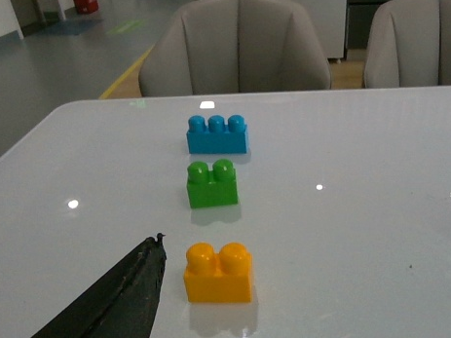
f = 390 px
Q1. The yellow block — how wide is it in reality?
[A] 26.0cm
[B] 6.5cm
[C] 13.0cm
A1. B

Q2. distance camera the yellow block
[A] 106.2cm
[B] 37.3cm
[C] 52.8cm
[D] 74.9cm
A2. B

